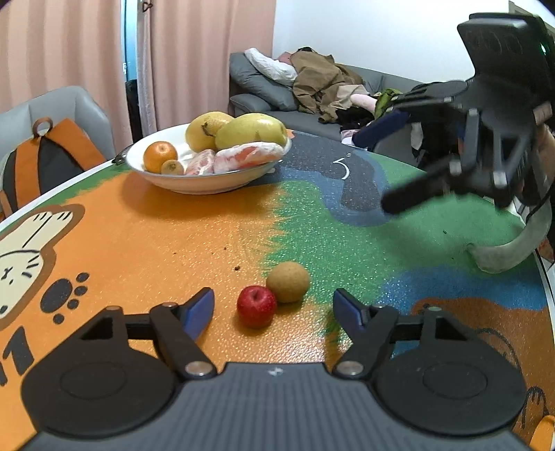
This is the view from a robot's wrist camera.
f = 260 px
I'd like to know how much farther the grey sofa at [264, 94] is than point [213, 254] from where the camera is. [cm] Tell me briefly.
165 cm behind.
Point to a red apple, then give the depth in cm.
[257, 306], 14 cm
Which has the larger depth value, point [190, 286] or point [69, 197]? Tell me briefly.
Point [69, 197] is farther.
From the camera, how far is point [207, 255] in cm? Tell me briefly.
Approximately 20 cm.
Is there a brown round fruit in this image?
Yes.
